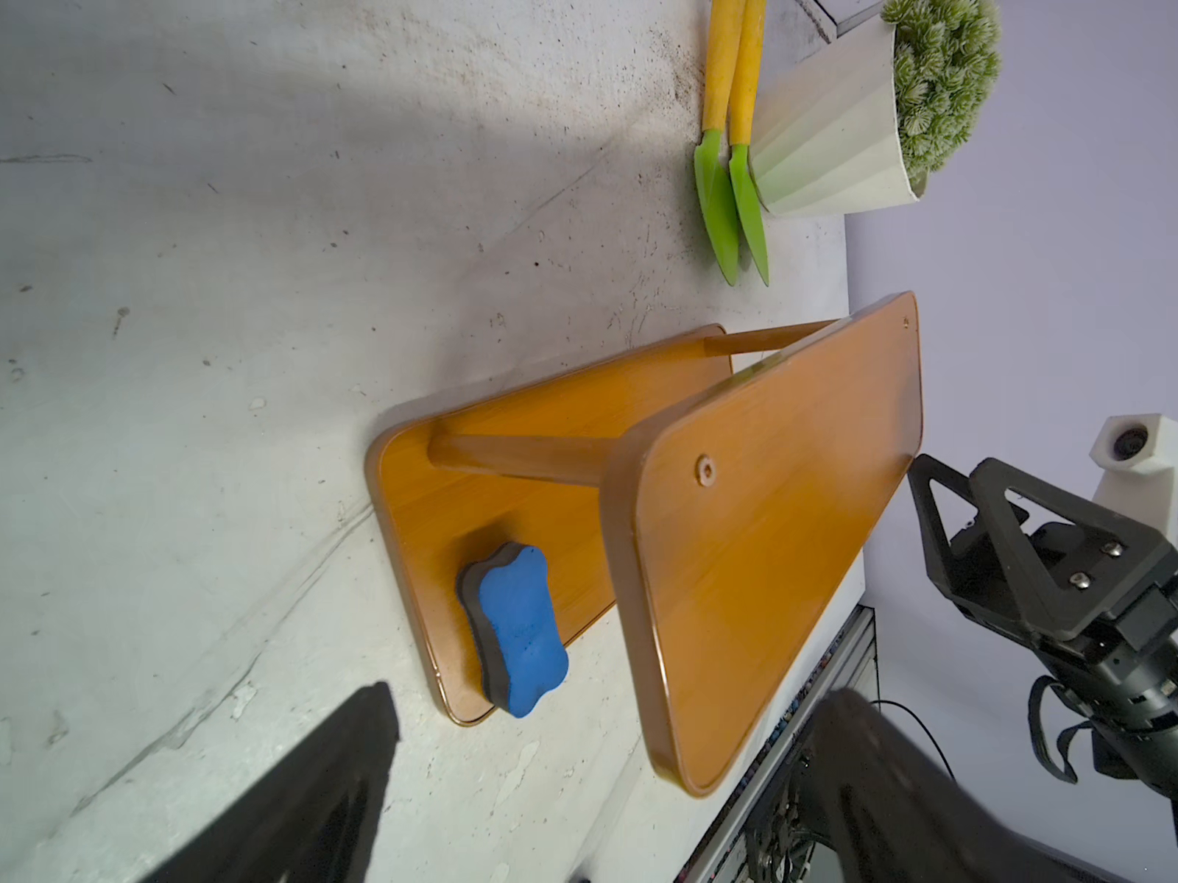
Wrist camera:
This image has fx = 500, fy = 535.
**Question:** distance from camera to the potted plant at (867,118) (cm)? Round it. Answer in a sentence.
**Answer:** The range from the camera to the potted plant at (867,118) is 37 centimeters.

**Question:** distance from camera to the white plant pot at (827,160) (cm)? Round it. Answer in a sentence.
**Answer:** The range from the camera to the white plant pot at (827,160) is 40 centimeters.

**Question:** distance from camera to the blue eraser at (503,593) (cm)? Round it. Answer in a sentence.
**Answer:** The range from the camera to the blue eraser at (503,593) is 22 centimeters.

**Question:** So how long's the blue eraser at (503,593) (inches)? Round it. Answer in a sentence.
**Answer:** At full length, the blue eraser at (503,593) measures close to 3 inches.

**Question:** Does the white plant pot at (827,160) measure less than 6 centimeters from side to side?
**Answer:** no

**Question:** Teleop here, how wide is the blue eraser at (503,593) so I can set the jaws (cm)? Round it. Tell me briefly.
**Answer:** Edge to edge, the blue eraser at (503,593) spans 4 centimeters.

